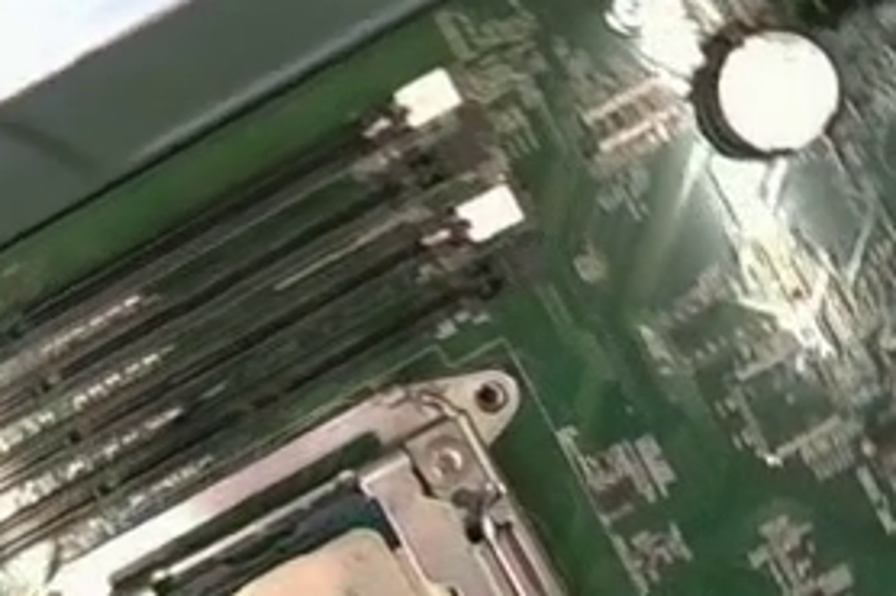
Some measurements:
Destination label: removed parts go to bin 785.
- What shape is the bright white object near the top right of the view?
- It is round, like a flat disk.
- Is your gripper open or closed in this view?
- I can't tell, because no gripper fingers are clearly visible in this photo.
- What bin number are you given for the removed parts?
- Bin 785
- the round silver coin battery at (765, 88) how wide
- 2.5 cm wide.
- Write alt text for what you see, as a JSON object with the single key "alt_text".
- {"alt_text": "Blurry close-up of a green circuit board with long dark slots and a metal-framed socket"}
